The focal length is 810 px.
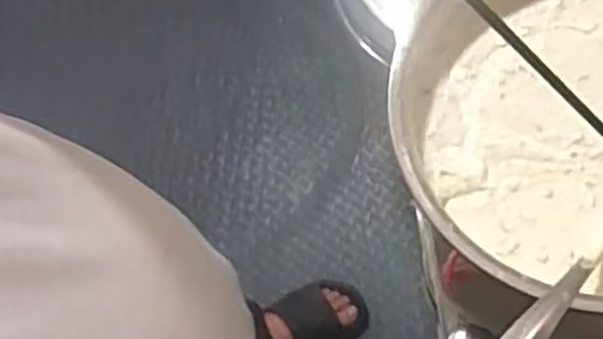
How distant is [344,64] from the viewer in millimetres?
1515

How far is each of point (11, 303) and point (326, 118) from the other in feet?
3.96

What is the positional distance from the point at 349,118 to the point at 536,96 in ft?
3.01

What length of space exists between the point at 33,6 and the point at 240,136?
0.47m

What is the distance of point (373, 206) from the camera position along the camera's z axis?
1.42 metres

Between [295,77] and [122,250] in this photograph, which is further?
[295,77]

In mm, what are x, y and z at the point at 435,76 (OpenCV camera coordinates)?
(99, -68, 582)

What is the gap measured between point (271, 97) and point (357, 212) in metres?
0.28

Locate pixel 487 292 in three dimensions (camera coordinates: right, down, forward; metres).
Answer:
(0.141, 0.093, 0.604)

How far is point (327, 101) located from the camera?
1.50 meters

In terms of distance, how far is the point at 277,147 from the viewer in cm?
149.6

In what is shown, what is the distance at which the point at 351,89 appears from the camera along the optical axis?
1.49 meters

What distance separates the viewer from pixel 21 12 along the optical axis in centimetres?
157.2

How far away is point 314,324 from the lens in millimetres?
1300

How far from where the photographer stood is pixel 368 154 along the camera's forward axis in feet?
4.76

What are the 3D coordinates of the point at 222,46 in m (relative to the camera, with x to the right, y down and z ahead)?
(-0.149, -0.239, 1.576)

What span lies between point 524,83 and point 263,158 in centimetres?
95.6

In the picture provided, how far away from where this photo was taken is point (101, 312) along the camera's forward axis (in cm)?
33.4

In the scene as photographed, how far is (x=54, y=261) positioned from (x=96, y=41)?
1321 mm
